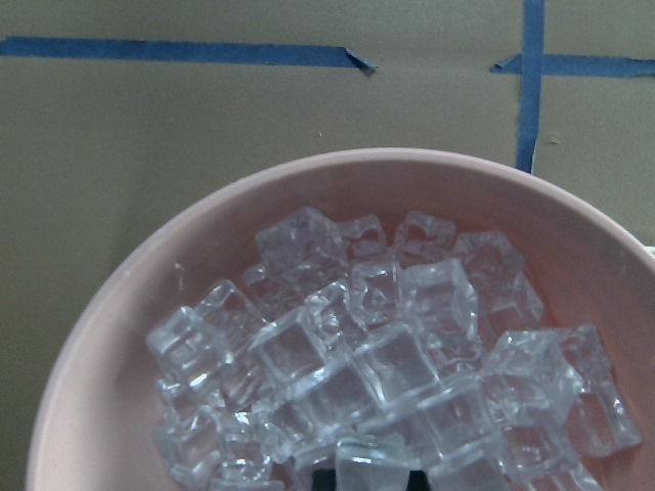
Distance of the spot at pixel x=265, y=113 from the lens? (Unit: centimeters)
Approximately 23.2 cm.

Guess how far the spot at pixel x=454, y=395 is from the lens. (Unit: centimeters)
It's roughly 15.8 cm from the lens.

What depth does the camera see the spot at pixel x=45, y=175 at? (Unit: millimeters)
The camera is 235 mm from the spot at pixel x=45, y=175.

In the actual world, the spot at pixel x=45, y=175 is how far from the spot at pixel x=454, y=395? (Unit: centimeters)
Approximately 21.6 cm.

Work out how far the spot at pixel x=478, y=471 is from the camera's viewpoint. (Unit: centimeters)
Its depth is about 15.8 cm.

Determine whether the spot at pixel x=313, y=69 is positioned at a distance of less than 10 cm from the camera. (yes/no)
no

